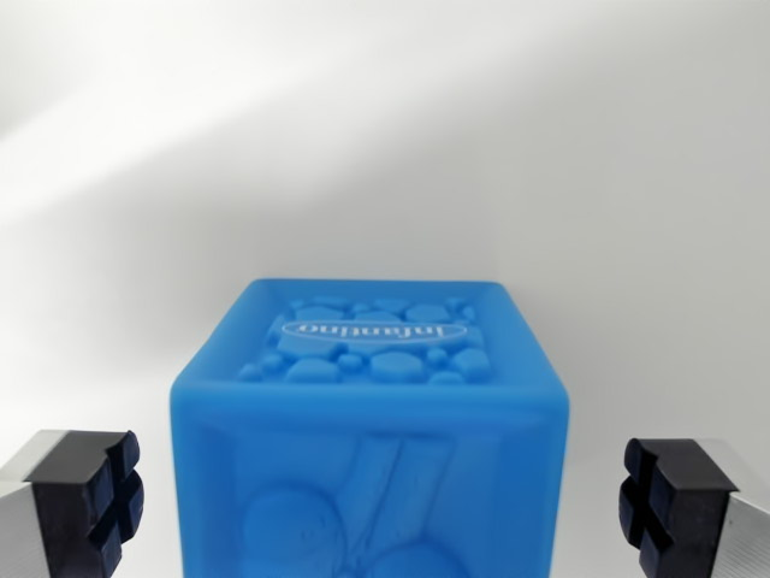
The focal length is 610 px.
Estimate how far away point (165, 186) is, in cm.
12.6
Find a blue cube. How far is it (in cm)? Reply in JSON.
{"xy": [369, 428], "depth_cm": 8.7}
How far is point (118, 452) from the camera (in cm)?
10.0
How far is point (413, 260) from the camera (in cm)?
13.1
